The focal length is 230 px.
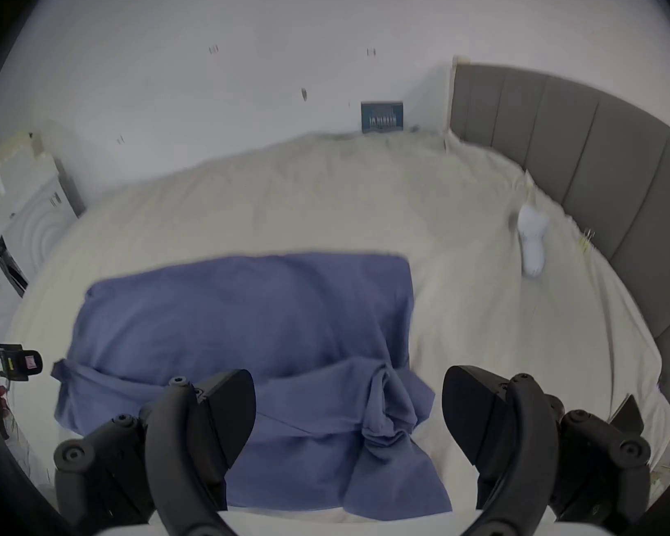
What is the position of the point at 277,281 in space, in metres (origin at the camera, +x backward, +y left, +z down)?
(-0.288, 0.073, 0.017)

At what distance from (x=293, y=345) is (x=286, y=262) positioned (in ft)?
0.36

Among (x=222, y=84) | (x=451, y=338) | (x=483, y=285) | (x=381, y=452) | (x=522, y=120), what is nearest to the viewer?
(x=381, y=452)

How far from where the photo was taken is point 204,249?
38.0 centimetres

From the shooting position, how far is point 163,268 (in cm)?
35.6

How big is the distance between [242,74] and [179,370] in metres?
1.01

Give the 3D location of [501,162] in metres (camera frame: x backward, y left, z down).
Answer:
(-0.456, -0.424, -0.272)

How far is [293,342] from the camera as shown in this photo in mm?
240

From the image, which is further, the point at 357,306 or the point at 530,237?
the point at 530,237

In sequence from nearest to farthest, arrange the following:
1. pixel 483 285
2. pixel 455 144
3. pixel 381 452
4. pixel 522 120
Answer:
pixel 381 452 → pixel 483 285 → pixel 522 120 → pixel 455 144

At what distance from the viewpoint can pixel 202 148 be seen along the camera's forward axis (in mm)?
873

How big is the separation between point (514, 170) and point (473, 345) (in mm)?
476

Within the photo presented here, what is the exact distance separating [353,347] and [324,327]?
0.124 ft

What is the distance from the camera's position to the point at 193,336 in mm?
263

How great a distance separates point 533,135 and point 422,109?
23.19 inches

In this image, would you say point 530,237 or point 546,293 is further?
point 530,237

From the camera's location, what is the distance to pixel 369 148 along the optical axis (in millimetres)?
632

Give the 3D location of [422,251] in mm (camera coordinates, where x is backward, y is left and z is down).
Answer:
(-314, -124, -23)

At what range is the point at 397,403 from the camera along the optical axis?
18.4cm

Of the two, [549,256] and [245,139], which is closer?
[549,256]

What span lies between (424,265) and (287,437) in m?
0.26

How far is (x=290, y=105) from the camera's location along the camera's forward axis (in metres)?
0.79

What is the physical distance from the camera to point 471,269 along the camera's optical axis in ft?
0.92
